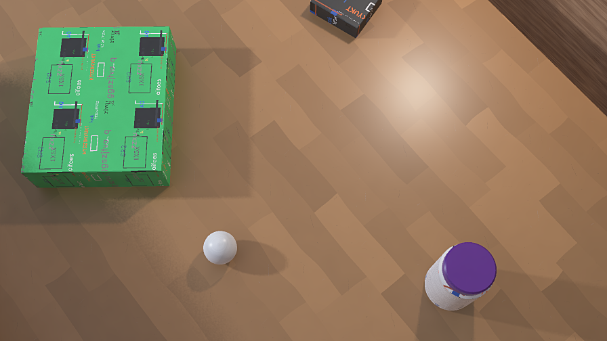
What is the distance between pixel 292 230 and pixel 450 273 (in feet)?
0.749

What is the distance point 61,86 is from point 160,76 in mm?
130

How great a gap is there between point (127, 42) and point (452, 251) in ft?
1.677

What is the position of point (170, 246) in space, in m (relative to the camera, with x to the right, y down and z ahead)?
(-0.174, 0.100, 0.902)

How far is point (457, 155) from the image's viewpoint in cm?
95.2

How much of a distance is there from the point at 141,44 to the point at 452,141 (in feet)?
1.467

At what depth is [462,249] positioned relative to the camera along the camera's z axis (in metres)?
0.788

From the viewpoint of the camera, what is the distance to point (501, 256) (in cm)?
90.4

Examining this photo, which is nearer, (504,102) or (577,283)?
(577,283)

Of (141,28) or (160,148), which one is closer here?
(160,148)

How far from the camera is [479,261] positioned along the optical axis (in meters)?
0.784

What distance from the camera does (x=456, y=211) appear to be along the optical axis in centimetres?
92.4

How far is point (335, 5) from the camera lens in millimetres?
997

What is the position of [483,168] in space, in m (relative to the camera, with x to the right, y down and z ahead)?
(0.247, -0.002, 0.946)

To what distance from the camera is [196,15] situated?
1.021 meters

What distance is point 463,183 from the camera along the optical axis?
0.938m

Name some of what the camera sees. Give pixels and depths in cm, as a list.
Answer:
- jar [461,276]: 77.8 cm
- box [101,107]: 90.1 cm
- ball [220,247]: 86.0 cm

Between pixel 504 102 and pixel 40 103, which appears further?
pixel 504 102
